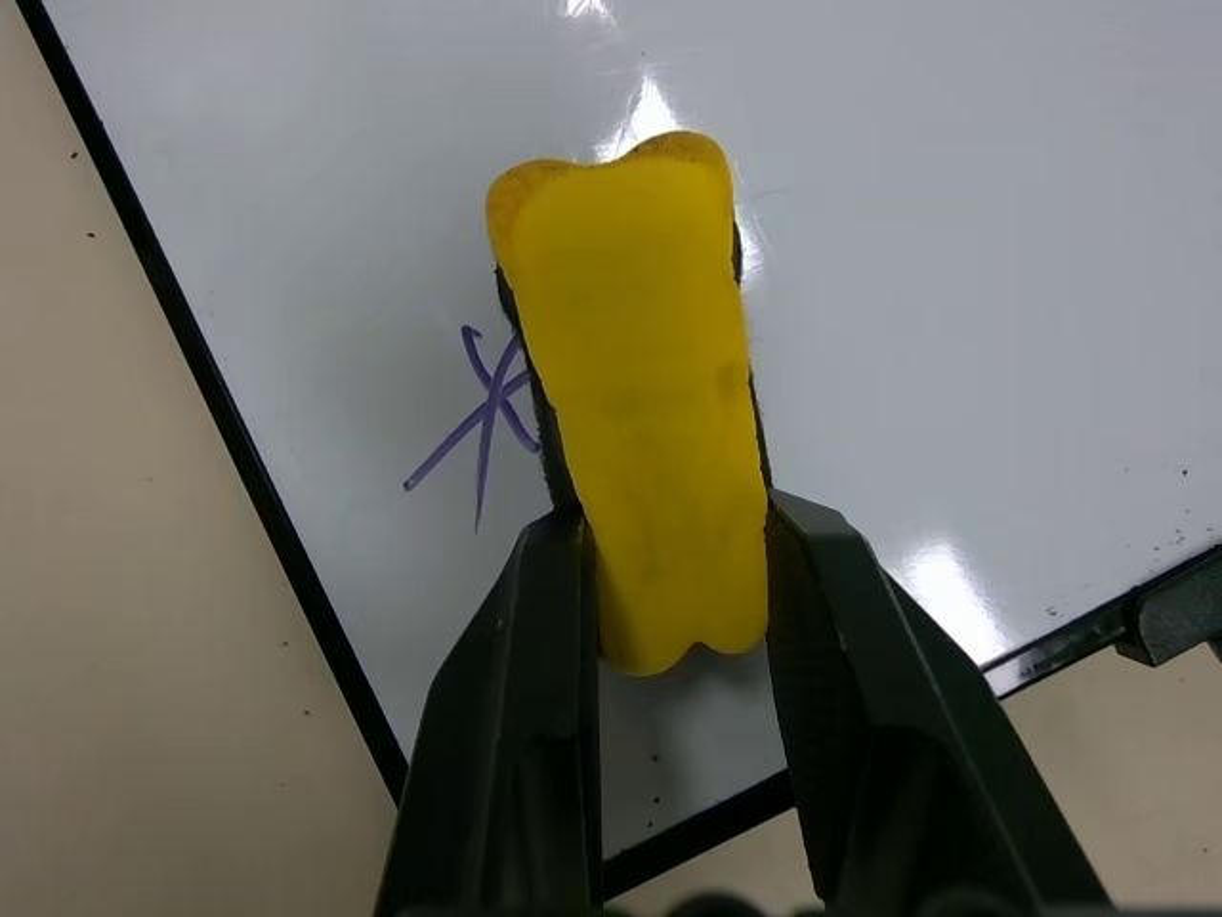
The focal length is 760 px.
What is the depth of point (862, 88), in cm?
12.3
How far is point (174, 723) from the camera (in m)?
0.12
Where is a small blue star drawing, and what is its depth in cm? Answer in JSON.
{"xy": [476, 419], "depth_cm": 12.8}
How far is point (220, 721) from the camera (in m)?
0.13
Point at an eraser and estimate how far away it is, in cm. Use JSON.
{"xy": [638, 404], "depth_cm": 8.9}
